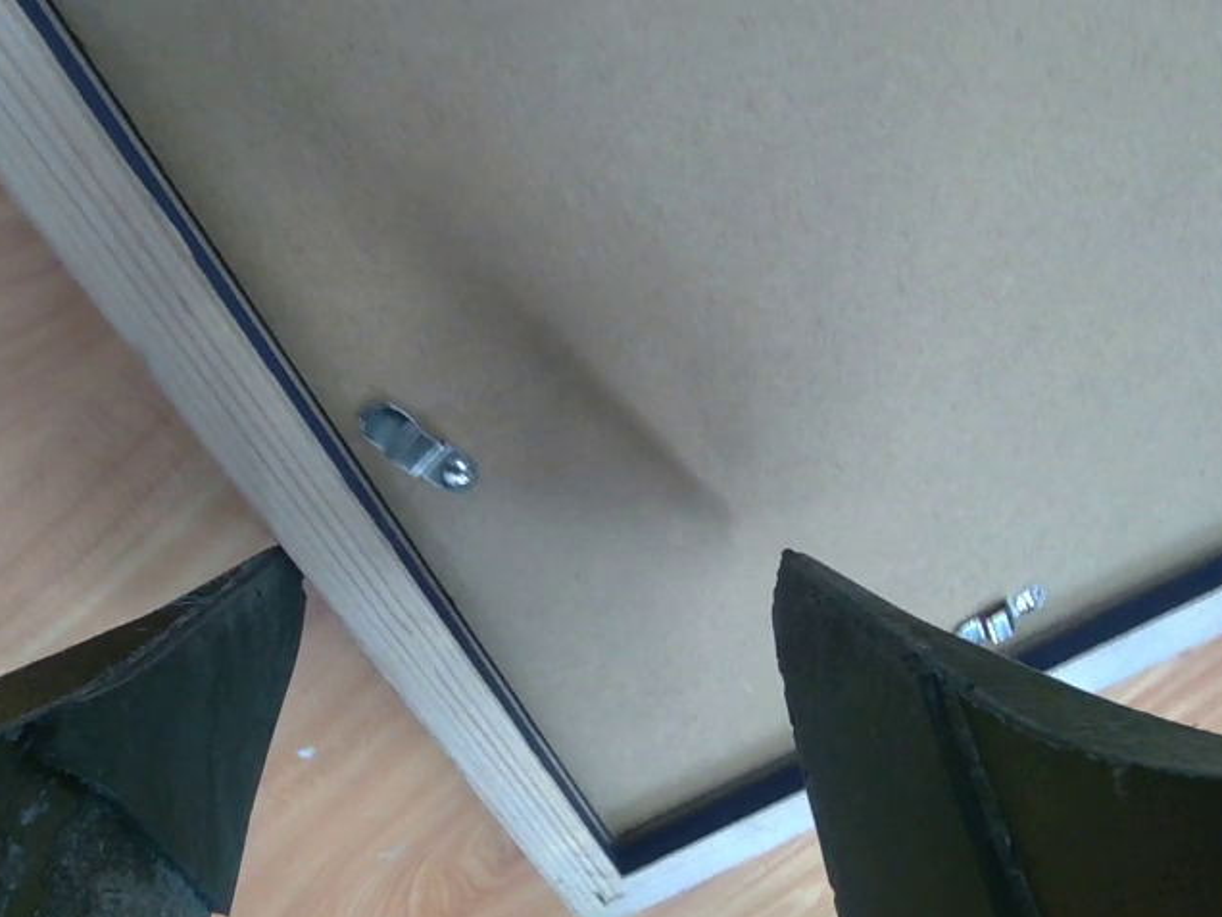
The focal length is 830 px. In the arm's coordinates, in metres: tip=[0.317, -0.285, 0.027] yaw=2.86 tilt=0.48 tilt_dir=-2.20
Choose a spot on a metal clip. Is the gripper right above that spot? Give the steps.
Metal clip: pixel (429, 460)
Going straight down, the gripper lands at: (527, 542)
Gap right in the image ≈ -0.018 m
Gap up in the image ≈ 0.020 m
Image right, in the arm's axes = (cos(yaw), sin(yaw)) = (cos(2.86), sin(2.86)) = (-0.961, 0.278)
Image up, in the arm's axes = (-sin(yaw), cos(yaw)) = (-0.278, -0.961)
Move = gap right × image right + gap up × image up = -0.018 × (-0.961, 0.278) + 0.020 × (-0.278, -0.961) = (0.012, -0.024) m
New position = tip + move = (0.317, -0.285) + (0.012, -0.024) = (0.329, -0.309) m
Length of the move = √(0.012² + (-0.024)²) = 0.027 m
Lined up (within 0.02 m)? 0.027 ≥ 0.02, so no
